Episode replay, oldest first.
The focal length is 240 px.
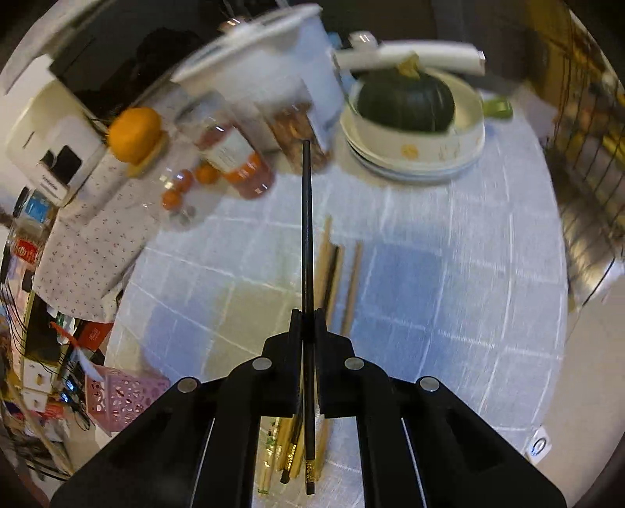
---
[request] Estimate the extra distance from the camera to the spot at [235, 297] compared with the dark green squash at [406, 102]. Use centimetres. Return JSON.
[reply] {"answer_cm": 9.5}
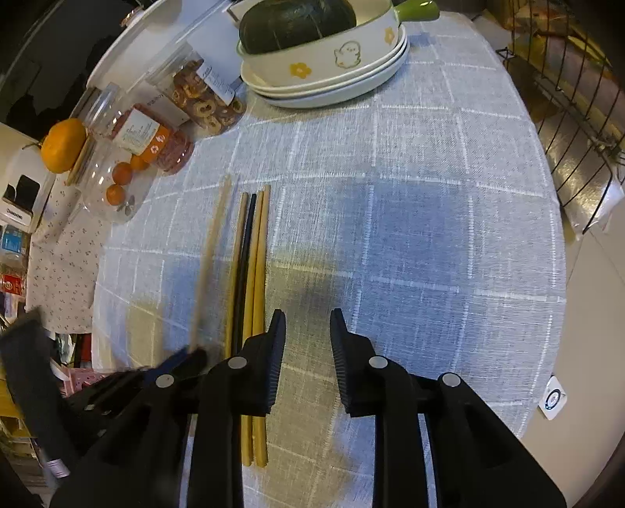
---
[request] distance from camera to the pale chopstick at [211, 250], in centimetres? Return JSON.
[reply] {"answer_cm": 20.7}
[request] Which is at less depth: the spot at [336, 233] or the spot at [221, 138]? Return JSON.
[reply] {"answer": "spot at [336, 233]"}
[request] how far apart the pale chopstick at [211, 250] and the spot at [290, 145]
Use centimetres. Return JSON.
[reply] {"answer_cm": 11.8}
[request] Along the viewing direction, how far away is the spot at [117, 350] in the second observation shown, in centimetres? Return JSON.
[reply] {"answer_cm": 25.3}
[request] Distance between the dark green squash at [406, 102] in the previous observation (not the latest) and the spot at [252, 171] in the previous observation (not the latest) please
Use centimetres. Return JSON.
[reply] {"answer_cm": 18.7}
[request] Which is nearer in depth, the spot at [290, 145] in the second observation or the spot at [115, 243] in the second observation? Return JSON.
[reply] {"answer": "spot at [290, 145] in the second observation"}
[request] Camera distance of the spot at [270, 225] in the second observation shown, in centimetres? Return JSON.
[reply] {"answer_cm": 18.6}
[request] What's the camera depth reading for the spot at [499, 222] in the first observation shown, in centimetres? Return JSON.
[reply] {"answer_cm": 18.7}
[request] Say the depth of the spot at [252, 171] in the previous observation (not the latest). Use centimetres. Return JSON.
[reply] {"answer_cm": 27.0}
